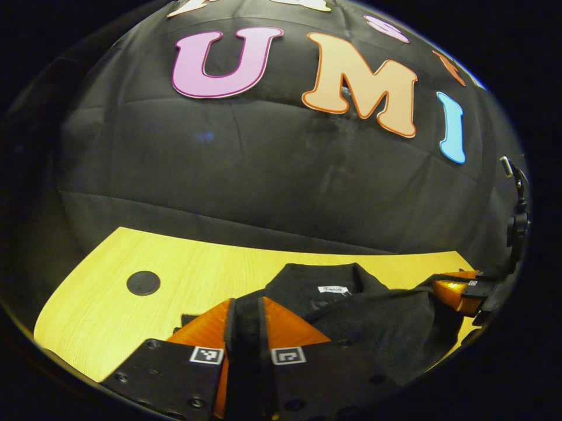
### how far away is the surface at (191, 104) from the camera in this shot
Measure in meters.
Roughly 0.339 metres.

### Check the photo: how much farther is the surface at (321, 151) than the surface at (295, 333), in meters?
Roughly 0.315 metres.

### Give me the range from the camera to the surface at (270, 149). Measure in meters.
Roughly 0.389 metres.

### Between the surface at (321, 151) and the surface at (110, 258), what's the distance, in meters?
Roughly 0.462 metres.

